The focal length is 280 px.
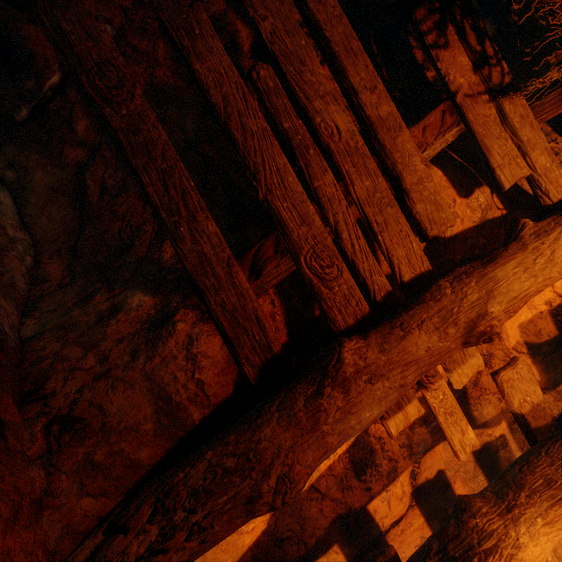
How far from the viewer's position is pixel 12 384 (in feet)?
3.62

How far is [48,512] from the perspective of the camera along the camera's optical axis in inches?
39.3

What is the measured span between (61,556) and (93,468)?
27 cm

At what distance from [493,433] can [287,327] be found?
2.01 m

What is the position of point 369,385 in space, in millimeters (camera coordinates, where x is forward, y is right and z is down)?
(1258, 395, 470)

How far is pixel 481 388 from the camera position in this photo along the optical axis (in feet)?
7.16

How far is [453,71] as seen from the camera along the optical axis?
1.86 m

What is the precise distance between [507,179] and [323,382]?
1.83m

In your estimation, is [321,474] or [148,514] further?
[321,474]

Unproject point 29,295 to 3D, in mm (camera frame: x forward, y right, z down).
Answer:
(1585, -1419, 82)

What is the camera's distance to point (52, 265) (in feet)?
5.74

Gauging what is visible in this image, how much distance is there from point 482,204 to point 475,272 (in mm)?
955

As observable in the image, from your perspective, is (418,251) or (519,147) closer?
(418,251)

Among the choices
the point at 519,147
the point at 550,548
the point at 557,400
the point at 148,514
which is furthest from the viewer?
the point at 557,400

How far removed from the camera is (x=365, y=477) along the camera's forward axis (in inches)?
82.2

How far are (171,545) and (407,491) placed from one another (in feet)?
6.31

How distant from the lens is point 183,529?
41.4 inches

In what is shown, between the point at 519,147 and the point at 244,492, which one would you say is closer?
the point at 244,492

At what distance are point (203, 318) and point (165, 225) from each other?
510 millimetres

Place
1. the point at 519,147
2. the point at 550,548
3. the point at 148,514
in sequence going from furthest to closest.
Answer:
the point at 519,147, the point at 550,548, the point at 148,514

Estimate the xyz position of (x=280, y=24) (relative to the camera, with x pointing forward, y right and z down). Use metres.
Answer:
(1.65, 0.00, -1.51)

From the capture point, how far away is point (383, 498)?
2.13m

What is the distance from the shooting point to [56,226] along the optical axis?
5.96 feet
